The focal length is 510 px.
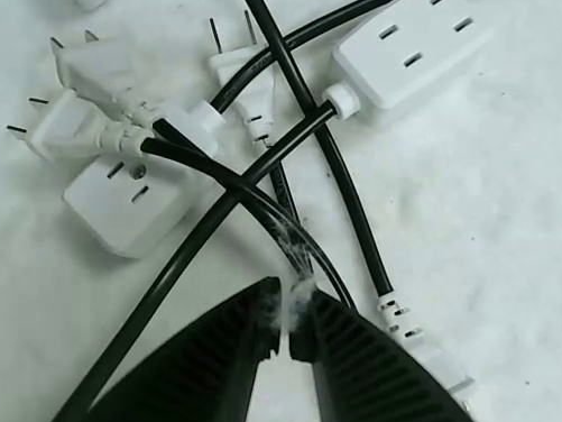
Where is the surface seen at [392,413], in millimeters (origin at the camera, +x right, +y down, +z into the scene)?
(19, 35, 87)

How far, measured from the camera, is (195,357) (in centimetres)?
10.3

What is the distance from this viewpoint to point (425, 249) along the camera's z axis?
0.569 feet

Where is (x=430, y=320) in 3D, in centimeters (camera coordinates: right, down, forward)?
(5.0, 3.7, 16.9)

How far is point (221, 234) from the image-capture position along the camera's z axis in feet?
0.595

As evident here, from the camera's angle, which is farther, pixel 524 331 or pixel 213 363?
pixel 524 331

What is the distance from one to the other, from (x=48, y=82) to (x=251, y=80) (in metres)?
0.084

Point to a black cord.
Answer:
[240, 192]

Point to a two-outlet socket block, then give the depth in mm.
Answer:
[412, 38], 163 mm

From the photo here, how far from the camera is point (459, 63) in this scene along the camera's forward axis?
16.4cm

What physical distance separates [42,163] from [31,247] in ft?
0.105

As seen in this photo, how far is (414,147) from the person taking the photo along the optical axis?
181mm

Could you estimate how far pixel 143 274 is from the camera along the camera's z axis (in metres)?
0.182

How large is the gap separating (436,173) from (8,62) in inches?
6.80

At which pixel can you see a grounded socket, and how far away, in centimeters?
(127, 200), 16.7 centimeters

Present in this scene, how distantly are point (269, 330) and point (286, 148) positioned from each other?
6.6cm

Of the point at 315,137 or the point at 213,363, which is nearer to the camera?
the point at 213,363

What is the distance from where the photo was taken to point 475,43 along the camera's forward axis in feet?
0.533

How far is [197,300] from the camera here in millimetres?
178

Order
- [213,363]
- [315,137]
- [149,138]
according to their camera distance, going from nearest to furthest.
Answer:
[213,363] → [149,138] → [315,137]
